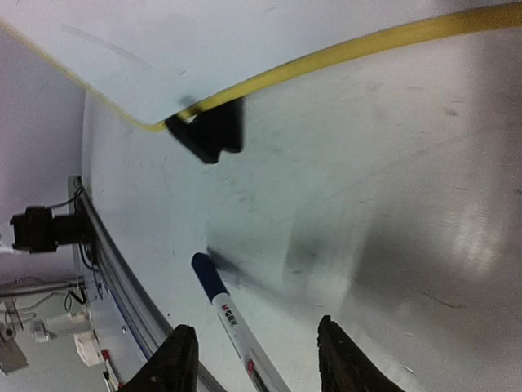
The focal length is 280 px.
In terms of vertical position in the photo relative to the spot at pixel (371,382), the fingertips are further up.
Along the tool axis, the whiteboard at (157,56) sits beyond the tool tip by 2 inches.
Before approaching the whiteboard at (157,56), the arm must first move 2 inches left and 4 inches up.
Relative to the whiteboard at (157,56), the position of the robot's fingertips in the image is lower.
